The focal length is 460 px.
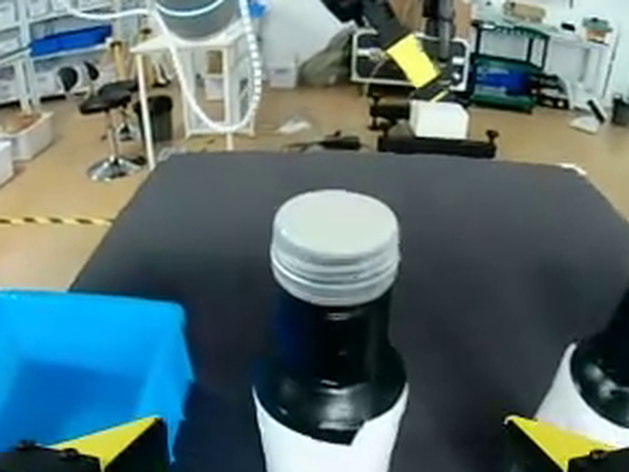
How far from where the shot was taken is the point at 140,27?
374.1cm

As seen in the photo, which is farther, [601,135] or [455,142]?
[601,135]

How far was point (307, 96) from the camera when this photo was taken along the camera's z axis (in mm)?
3642

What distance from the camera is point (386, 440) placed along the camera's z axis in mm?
174

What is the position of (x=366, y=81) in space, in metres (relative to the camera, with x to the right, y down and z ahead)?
(0.399, -1.242, 3.531)

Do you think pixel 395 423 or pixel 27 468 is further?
pixel 395 423

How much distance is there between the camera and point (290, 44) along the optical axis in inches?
155.61

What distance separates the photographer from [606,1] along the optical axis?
3.563m

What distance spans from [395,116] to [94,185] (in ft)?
6.111

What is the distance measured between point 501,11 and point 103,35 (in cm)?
365.0

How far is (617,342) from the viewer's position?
15.0cm

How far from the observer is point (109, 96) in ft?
7.495

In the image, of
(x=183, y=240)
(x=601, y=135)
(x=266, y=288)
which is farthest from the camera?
(x=601, y=135)

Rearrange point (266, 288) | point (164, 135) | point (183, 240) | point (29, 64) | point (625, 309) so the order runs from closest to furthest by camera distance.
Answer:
point (625, 309) → point (266, 288) → point (183, 240) → point (164, 135) → point (29, 64)

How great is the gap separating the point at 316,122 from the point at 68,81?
65.34 inches

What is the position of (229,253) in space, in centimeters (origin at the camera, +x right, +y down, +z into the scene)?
(-8.8, 1.7, 47.0)

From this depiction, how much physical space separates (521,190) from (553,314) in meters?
0.270

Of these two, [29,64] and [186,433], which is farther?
[29,64]

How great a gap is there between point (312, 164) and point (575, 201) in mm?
387

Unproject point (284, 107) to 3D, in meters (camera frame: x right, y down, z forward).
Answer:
(-0.239, -0.973, 3.398)

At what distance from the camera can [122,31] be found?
144.51 inches

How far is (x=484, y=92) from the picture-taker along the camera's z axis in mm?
3633

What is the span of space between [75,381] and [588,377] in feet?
1.113
